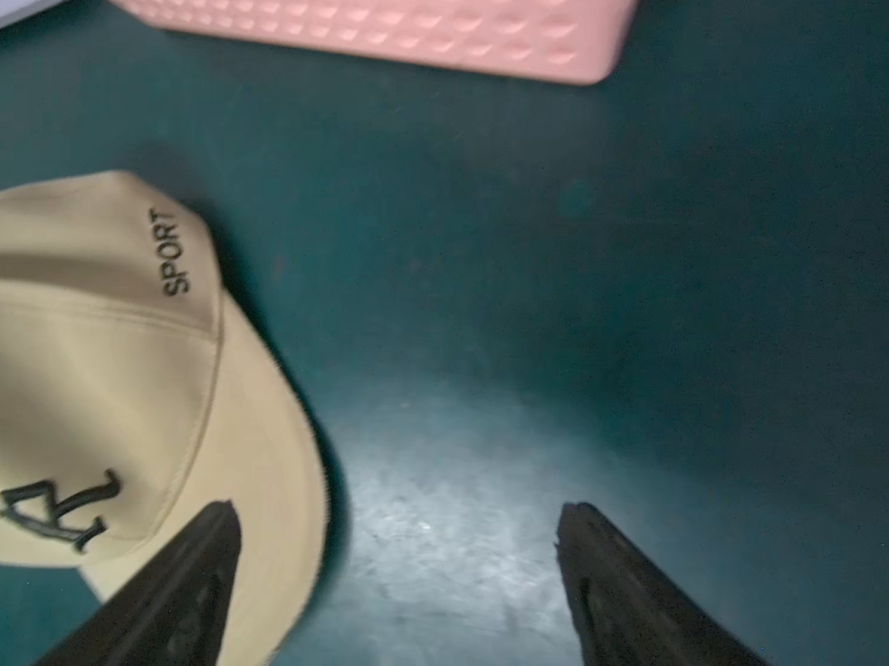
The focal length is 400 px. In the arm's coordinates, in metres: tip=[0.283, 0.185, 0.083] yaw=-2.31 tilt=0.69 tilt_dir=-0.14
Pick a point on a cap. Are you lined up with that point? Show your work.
Cap: at (48, 393)
Where the gripper would land if lowered vertically: (469, 450)
Offset right in the picture ≈ -0.158 m
Offset up in the picture ≈ 0.019 m
Picture right, in the arm's axes = (cos(yaw), sin(yaw)) = (cos(-2.31), sin(-2.31)) = (-0.674, -0.739)
Picture up, in the arm's axes = (-sin(yaw), cos(yaw)) = (0.739, -0.674)
Move = offset right × picture right + offset up × picture up = -0.158 × (-0.674, -0.739) + 0.019 × (0.739, -0.674) = (0.121, 0.104) m
Target = tip + move = (0.283, 0.185) + (0.121, 0.104) = (0.404, 0.289) m
Distance to move = √(0.121² + 0.104²) = 0.160 m
Lined up (within 0.02 m)? 0.160 ≥ 0.02, so no
